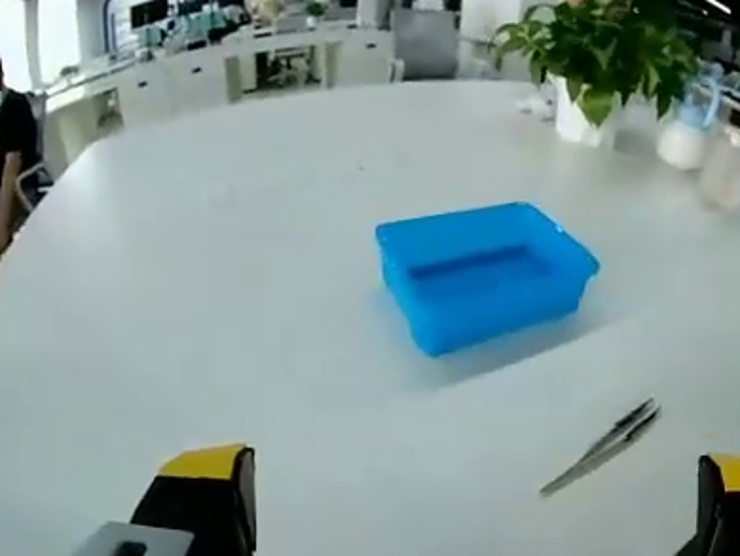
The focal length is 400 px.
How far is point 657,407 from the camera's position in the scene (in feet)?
0.796

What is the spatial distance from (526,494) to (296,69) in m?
4.830

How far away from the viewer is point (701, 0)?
2937 mm

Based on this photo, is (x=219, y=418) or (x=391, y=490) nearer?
(x=391, y=490)

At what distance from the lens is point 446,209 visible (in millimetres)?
489

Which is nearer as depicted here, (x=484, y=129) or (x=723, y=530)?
(x=723, y=530)

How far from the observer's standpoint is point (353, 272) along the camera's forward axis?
0.403 metres

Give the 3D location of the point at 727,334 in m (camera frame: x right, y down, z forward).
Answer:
(0.353, 0.065, 0.282)

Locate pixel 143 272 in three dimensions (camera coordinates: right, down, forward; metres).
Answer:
(-0.276, -0.003, 0.425)

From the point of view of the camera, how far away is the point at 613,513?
7.46 inches

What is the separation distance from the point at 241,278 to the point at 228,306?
4.1cm

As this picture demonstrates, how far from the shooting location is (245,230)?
0.475 m

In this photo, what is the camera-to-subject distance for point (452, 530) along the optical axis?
8.06 inches

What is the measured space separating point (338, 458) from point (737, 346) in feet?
1.258

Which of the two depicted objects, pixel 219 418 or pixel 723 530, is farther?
pixel 219 418

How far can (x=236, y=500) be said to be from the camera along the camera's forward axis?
0.083 m

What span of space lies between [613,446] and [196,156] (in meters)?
0.762

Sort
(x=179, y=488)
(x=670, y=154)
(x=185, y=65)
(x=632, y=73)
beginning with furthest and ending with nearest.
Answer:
1. (x=185, y=65)
2. (x=670, y=154)
3. (x=632, y=73)
4. (x=179, y=488)

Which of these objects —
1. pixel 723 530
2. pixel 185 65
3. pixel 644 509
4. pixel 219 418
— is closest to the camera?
pixel 723 530

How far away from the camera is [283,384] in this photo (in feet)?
0.995

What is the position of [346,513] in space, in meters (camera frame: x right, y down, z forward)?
(-0.024, 0.145, 0.221)

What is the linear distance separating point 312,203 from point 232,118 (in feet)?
1.666

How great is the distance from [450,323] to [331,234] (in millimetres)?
214
